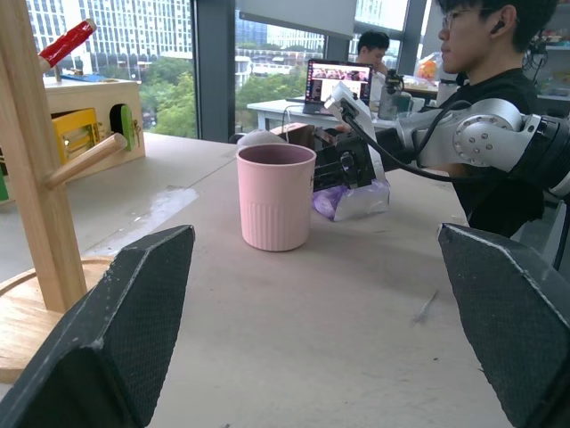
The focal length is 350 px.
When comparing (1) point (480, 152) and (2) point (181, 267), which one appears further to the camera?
(1) point (480, 152)

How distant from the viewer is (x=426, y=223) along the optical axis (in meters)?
0.429

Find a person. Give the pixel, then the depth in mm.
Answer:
(486, 82), 813 mm

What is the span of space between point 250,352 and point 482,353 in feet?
0.599

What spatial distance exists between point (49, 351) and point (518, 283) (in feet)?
0.274

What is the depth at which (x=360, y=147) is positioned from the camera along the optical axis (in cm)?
36.1

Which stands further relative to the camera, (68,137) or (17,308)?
(68,137)

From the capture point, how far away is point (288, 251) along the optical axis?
0.361 metres

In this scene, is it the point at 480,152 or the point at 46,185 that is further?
the point at 480,152

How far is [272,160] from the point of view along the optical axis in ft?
1.230

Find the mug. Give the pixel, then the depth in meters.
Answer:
(275, 197), 0.334 meters

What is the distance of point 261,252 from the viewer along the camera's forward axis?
0.354 metres

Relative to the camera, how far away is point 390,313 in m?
0.280

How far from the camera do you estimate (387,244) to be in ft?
1.242

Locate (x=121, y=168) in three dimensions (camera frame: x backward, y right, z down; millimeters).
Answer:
(-561, -263, -73)

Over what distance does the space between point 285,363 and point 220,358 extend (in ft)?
0.140

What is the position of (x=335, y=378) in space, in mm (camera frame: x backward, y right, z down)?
(-221, 31, 104)

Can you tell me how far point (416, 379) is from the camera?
223mm

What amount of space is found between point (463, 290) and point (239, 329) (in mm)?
197
